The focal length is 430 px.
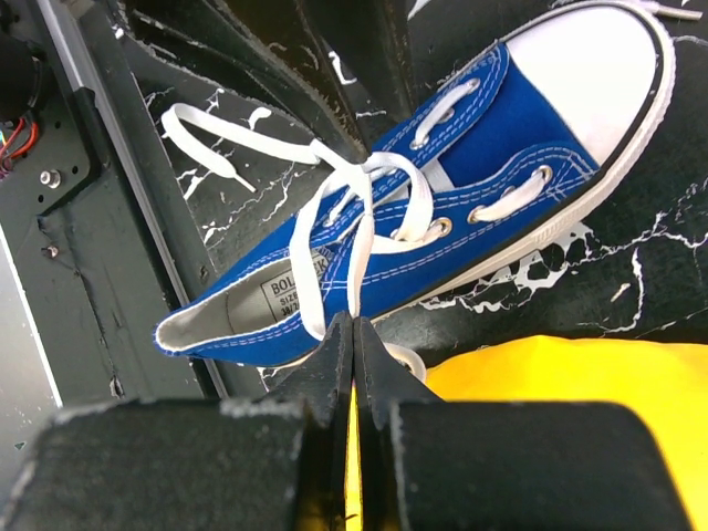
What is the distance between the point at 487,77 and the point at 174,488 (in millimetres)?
193

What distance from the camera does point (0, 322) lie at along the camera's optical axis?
345 millimetres

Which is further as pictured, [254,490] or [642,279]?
[642,279]

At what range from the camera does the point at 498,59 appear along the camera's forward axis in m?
0.184

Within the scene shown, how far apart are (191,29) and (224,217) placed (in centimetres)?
17.3

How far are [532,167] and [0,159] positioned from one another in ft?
1.280

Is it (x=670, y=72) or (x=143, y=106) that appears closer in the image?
(x=670, y=72)

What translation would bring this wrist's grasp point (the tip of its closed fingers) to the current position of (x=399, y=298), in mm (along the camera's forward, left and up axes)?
(58, -21, 6)

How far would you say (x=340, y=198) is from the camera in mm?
186

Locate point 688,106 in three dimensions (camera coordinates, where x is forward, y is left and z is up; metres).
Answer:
(0.197, -0.152, 0.075)

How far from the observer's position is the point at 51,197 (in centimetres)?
32.2

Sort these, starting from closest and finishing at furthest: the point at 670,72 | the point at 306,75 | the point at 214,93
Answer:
the point at 306,75 → the point at 670,72 → the point at 214,93

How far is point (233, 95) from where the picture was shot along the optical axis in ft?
0.920

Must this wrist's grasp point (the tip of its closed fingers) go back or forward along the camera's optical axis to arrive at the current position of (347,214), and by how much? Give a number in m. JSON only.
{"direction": "forward", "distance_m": 0.026}

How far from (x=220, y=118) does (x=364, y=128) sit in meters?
0.101

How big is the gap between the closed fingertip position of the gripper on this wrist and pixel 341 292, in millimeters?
39

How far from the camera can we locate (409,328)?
23.9cm

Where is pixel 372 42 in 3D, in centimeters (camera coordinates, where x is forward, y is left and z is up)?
(13.1, -0.4, 6.9)

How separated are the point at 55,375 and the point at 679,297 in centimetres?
40.1

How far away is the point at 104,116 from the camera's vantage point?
320mm

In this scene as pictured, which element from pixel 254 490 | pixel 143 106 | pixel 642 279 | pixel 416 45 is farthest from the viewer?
pixel 143 106

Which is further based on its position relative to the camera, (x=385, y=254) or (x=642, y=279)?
(x=642, y=279)

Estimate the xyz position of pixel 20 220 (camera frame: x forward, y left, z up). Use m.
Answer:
(0.337, 0.266, 0.039)

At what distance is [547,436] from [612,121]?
18.4cm

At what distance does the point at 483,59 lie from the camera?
0.193 metres

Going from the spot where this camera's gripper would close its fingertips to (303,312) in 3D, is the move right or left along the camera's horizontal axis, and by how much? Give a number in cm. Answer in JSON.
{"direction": "left", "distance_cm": 2.2}

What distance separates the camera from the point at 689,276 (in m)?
0.196
